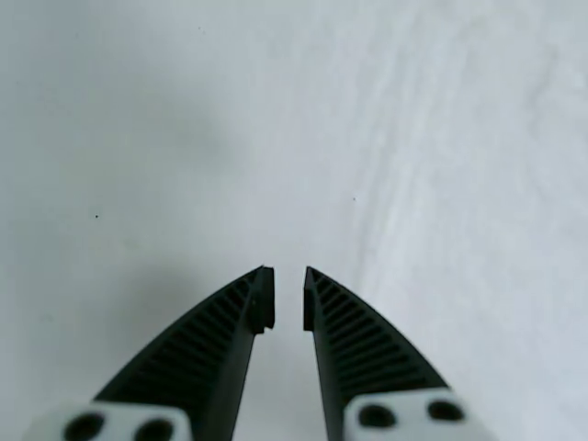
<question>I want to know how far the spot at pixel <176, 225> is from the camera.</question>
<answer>Somewhere near 187 millimeters.</answer>
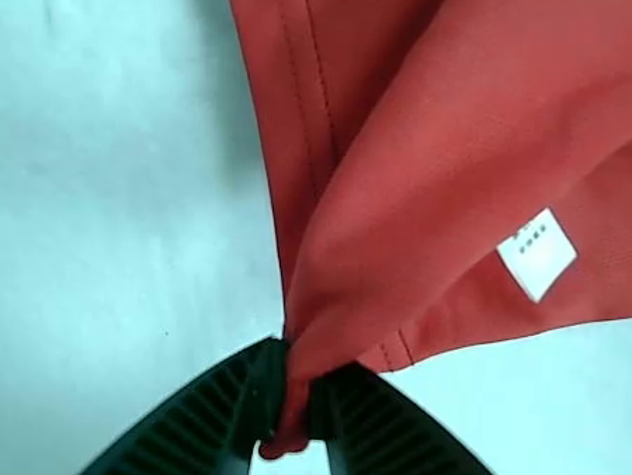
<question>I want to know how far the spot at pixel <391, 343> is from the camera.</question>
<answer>Somewhere near 170 millimeters.</answer>
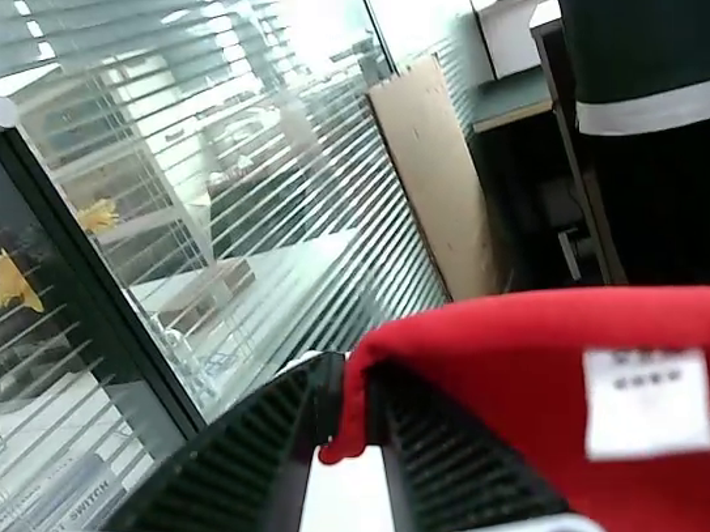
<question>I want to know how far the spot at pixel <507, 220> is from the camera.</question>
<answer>Somewhere near 1900 millimeters.</answer>
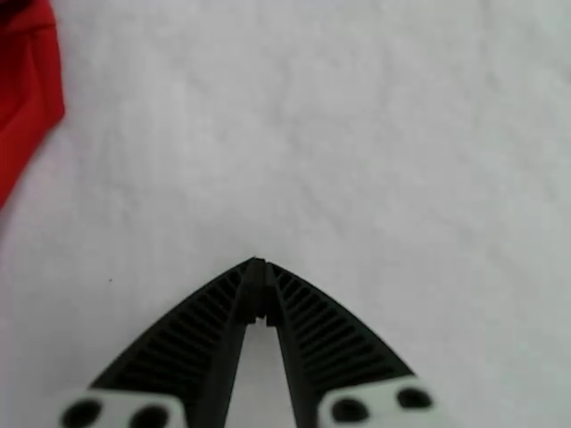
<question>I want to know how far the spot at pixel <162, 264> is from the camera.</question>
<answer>Somewhere near 145 millimeters.</answer>
